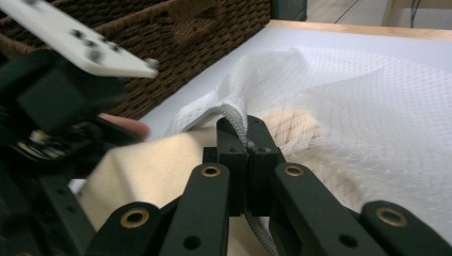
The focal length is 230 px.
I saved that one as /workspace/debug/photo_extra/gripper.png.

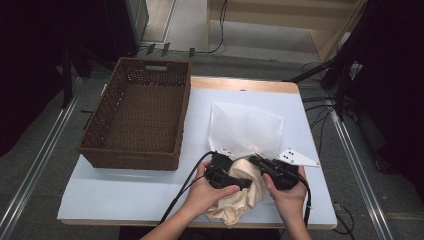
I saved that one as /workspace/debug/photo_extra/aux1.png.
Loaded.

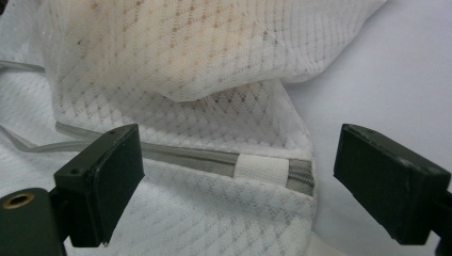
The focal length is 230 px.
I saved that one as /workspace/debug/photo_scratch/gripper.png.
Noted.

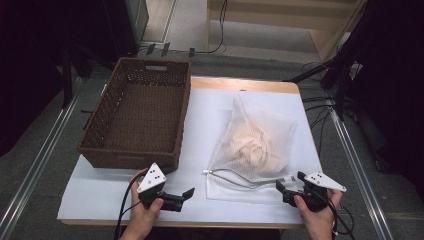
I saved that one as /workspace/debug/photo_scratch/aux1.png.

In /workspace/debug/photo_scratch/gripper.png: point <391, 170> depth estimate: 7cm.
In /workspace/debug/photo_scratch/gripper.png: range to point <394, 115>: 15cm.
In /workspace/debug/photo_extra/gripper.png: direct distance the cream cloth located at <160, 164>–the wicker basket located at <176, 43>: 23cm.
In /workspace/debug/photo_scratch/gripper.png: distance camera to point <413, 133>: 14cm.
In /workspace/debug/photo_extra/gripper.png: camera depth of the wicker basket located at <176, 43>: 31cm.
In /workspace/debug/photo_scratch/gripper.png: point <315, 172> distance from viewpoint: 13cm.
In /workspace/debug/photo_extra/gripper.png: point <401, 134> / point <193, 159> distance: 18cm.
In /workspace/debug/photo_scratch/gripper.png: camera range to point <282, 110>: 15cm.
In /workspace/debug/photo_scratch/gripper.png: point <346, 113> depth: 15cm.
